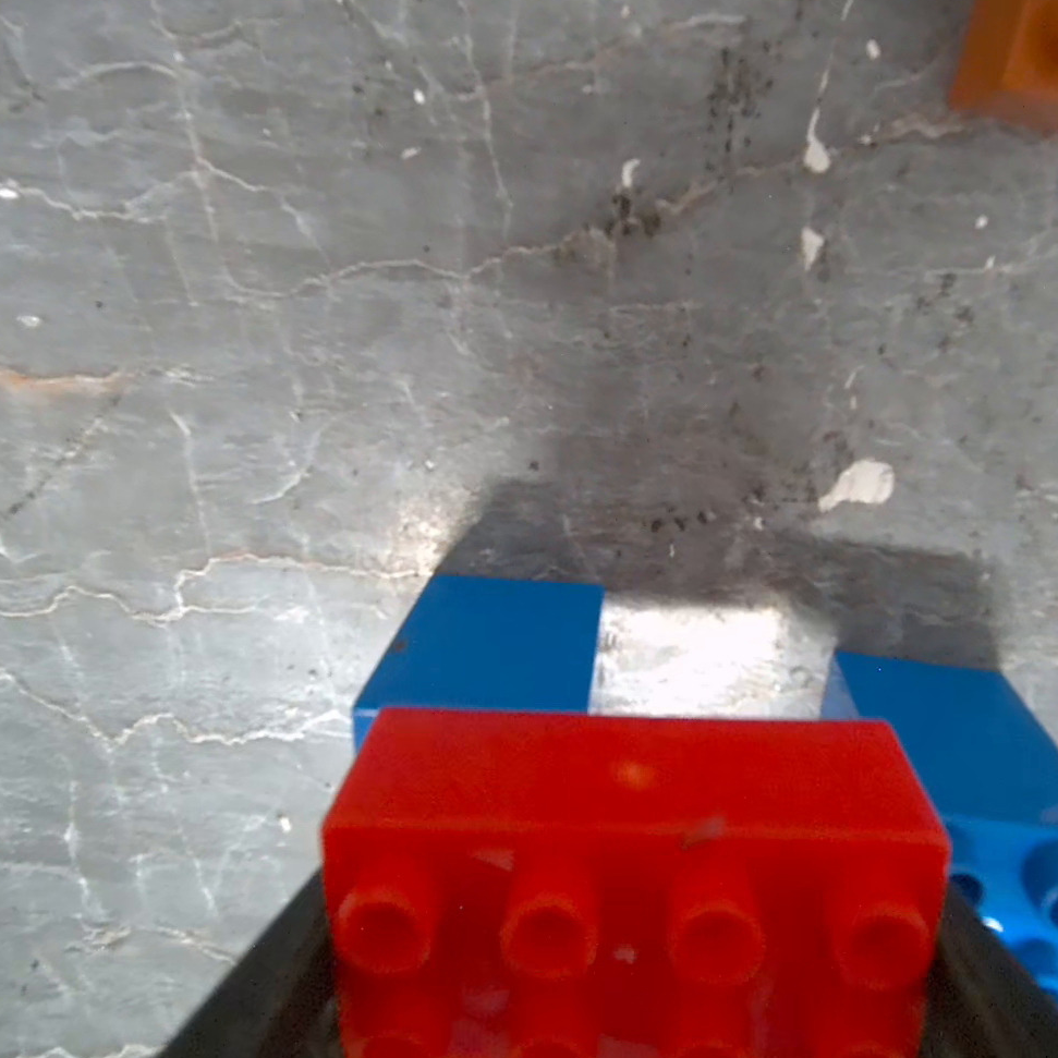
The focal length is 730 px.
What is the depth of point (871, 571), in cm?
13.0
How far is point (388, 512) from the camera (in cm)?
13.0
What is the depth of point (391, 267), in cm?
11.8
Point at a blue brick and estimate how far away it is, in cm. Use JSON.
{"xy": [496, 642], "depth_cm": 11.7}
